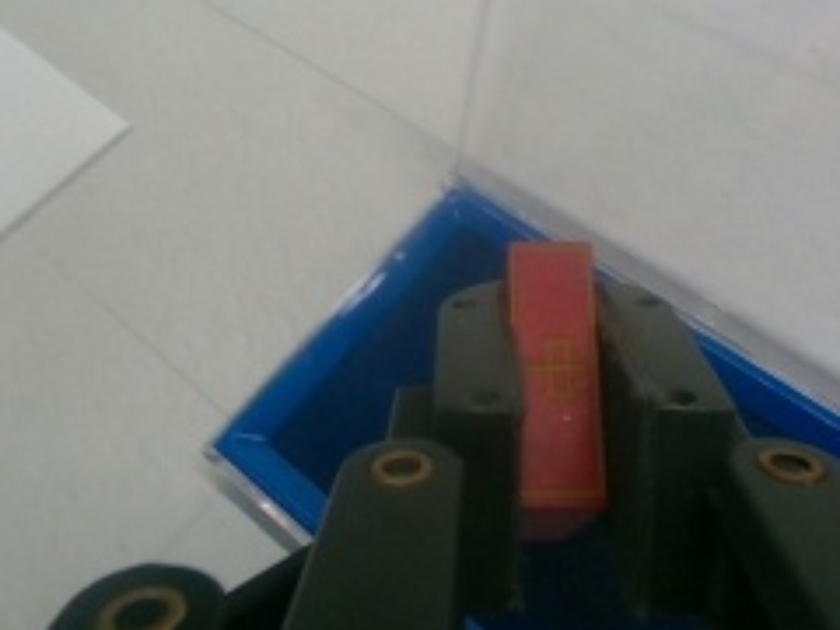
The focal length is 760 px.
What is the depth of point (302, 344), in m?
0.169
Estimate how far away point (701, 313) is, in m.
0.181
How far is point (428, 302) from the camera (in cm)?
17.2
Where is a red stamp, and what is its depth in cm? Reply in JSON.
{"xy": [554, 393], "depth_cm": 9.3}
